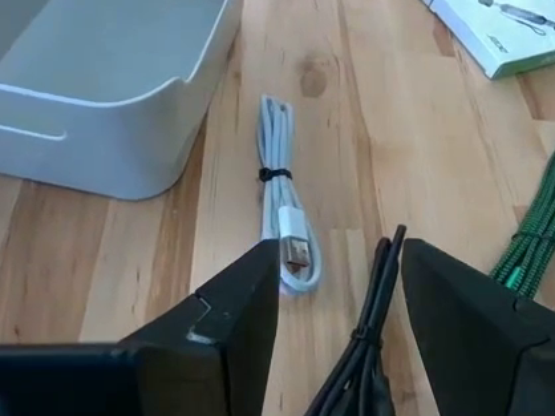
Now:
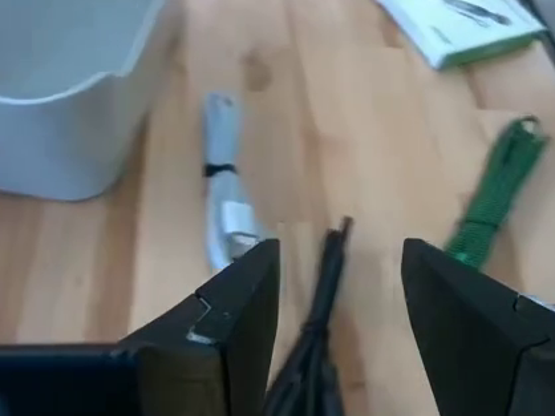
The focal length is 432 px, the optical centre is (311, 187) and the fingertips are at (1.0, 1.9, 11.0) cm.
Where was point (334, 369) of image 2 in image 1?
[386, 379]
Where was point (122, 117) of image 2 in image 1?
[185, 121]
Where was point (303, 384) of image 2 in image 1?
[354, 393]
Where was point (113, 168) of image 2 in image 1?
[174, 168]
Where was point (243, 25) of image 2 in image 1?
[297, 32]
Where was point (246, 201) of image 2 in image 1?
[300, 206]
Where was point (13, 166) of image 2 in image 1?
[86, 165]
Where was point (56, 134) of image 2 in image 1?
[126, 136]
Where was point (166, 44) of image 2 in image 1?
[225, 50]
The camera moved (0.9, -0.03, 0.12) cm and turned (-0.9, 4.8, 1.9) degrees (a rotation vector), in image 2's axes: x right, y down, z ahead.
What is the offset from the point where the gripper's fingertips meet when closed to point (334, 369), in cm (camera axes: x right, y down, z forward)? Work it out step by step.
Match in image 1: (386, 379)
Lens distortion: small
With the camera's turn undone = (386, 379) rotated by (0.9, -4.8, -1.9) degrees = (355, 367)
Shift in x = 355 − 334 = 21 px
Pixels from centre = 355 − 311 = 44 px
Depth = (focal length × move right − pixels from centre × move ahead) ÷ shift = (432 × 0.9 − 44 × 0.12) ÷ 21 = (388.8 − 5.28) ÷ 21 = 383.52 ÷ 21 = 18.3 cm
Right of the camera = (x − centre x) × depth ÷ focal length = (334 − 311) × 18.3 ÷ 432 = 1.0 cm
Down from the camera = (y − centre y) × depth ÷ focal length = (369 − 187) × 18.3 ÷ 432 = 7.7 cm
Offset = (right, down, depth) − fingertips = (1.0, 7.7, 18.3) − (1.0, 1.9, 11.0) = (0.0, 5.8, 7.3) cm
Is that point where the fingertips would close? no
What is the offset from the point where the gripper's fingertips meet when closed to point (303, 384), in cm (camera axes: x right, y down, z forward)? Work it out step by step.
Match in image 1: (354, 393)
Lens distortion: small
With the camera's turn undone = (354, 393) rotated by (0.9, -4.8, -1.9) degrees = (324, 383)
Shift in x = 324 − 303 = 21 px
Pixels from centre = 324 − 311 = 13 px
Depth = (focal length × move right − pixels from centre × move ahead) ÷ shift = (432 × 0.9 − 13 × 0.12) ÷ 21 = (388.8 − 1.56) ÷ 21 = 387.24 ÷ 21 = 18.4 cm
Right of the camera = (x − centre x) × depth ÷ focal length = (303 − 311) × 18.4 ÷ 432 = -0.3 cm
Down from the camera = (y − centre y) × depth ÷ focal length = (384 − 187) × 18.4 ÷ 432 = 8.4 cm
Offset = (right, down, depth) − fingertips = (-0.3, 8.4, 18.4) − (1.0, 1.9, 11.0) = (-1.3, 6.5, 7.4) cm
Is that point where the fingertips would close? no
